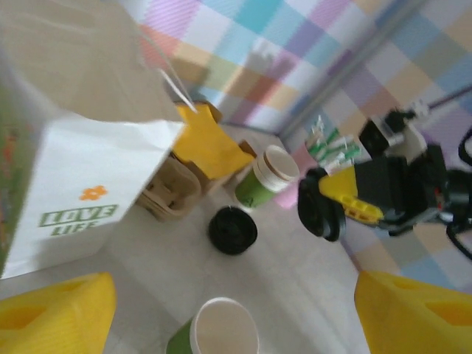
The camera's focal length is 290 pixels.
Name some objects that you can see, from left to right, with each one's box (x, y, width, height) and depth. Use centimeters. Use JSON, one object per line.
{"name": "white paper bag", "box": [0, 0, 184, 278], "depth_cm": 20.3}
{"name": "green paper cup", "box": [165, 297, 94, 57], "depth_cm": 38.3}
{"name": "yellow cloth", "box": [173, 103, 81, 76], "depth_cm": 66.4}
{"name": "black plastic lid", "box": [208, 206, 49, 49], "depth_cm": 55.4}
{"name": "green paper cup", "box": [235, 145, 64, 64], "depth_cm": 56.8}
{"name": "pink cup", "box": [274, 144, 43, 65], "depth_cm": 74.3}
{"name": "black plastic lid", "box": [297, 167, 49, 75], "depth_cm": 29.7}

